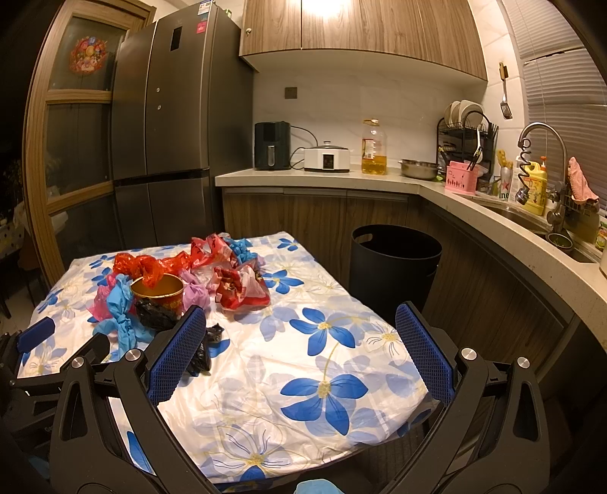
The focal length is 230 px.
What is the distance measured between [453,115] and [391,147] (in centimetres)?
49.9

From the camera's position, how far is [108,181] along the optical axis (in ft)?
3.41

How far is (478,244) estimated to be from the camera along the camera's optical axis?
49.4cm

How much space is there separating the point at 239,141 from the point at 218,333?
1.24 meters

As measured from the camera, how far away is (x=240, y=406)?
0.702 feet

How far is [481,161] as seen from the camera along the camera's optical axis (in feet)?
3.15

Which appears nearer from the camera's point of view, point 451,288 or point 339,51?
point 451,288

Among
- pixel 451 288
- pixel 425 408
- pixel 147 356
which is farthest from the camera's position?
pixel 451 288

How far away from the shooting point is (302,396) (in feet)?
0.77

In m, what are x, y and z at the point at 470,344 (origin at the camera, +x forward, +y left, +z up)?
(0.454, -0.463, -0.279)

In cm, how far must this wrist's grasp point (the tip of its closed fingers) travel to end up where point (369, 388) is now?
20.5

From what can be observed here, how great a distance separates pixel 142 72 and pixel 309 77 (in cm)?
107.3

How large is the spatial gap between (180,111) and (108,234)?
0.94 meters

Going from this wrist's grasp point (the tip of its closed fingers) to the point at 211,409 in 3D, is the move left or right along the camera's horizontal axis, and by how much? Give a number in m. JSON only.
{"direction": "left", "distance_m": 0.104}

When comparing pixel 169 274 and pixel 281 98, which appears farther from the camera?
pixel 281 98

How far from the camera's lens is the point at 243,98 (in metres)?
1.23

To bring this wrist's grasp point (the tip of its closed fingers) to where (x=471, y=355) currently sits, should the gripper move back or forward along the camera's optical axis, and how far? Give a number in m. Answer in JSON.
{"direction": "back", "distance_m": 0.068}

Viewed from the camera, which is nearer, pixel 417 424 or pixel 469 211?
pixel 417 424

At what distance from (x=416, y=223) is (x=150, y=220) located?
1370mm

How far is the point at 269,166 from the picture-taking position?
126.7 cm

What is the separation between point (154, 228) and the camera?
1074mm

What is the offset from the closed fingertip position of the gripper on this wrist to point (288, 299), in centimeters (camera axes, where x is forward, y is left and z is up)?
(27.8, 2.2, -6.8)

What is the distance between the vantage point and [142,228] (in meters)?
1.09

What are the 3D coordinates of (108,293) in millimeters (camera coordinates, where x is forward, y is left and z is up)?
(283, 325, -88)

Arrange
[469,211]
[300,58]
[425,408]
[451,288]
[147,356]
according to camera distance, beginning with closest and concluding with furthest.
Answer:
[147,356]
[425,408]
[469,211]
[451,288]
[300,58]

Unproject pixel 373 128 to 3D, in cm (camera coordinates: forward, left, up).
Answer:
(118.4, -42.6, 65.7)

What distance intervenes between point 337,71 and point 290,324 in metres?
1.59
